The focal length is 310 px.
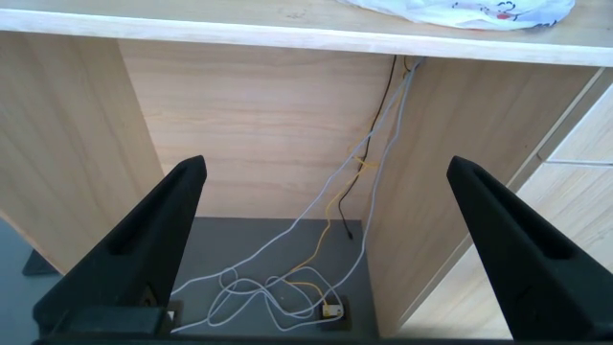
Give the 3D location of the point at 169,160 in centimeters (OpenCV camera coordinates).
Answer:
(-46.1, -7.6, 107.0)

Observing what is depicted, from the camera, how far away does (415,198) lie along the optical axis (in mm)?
822

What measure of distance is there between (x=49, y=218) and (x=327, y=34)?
1.966 feet

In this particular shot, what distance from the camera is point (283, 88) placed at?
2.922ft

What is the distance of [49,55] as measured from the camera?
582 mm

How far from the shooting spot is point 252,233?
126.6 cm

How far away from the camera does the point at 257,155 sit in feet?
3.50

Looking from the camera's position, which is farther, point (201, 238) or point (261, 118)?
point (201, 238)

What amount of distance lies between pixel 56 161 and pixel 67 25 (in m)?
0.43

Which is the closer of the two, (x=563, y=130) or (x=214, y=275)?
(x=563, y=130)

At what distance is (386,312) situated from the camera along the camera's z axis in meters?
1.02

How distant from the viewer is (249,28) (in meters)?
0.28

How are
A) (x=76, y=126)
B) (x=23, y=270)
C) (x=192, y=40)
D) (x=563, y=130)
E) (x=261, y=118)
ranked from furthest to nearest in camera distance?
1. (x=23, y=270)
2. (x=261, y=118)
3. (x=76, y=126)
4. (x=563, y=130)
5. (x=192, y=40)

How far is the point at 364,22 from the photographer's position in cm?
30.0

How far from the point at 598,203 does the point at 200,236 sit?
1.14 metres

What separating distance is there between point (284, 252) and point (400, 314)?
18.81 inches

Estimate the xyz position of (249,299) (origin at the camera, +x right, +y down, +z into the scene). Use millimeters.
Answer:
(-203, 392, 1111)
